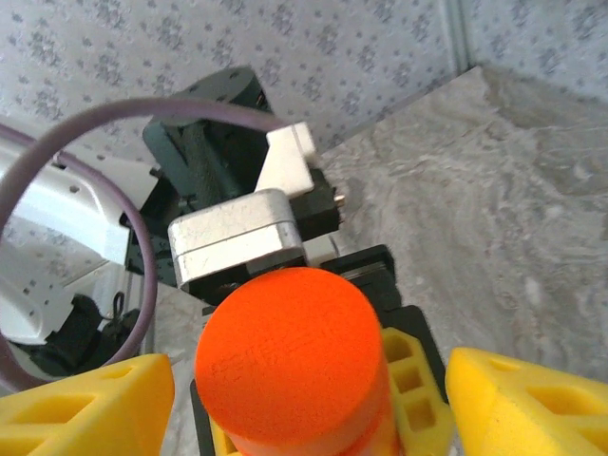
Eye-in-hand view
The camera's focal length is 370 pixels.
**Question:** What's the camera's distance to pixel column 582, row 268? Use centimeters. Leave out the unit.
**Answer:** 36.6

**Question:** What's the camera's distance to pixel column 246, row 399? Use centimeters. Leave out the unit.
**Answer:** 8.6

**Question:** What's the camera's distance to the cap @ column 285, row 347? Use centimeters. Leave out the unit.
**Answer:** 9.3

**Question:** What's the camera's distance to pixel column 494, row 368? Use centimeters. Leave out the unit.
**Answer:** 7.8

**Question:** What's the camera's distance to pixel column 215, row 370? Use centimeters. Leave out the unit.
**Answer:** 9.3

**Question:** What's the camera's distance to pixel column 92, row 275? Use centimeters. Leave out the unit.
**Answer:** 75.5

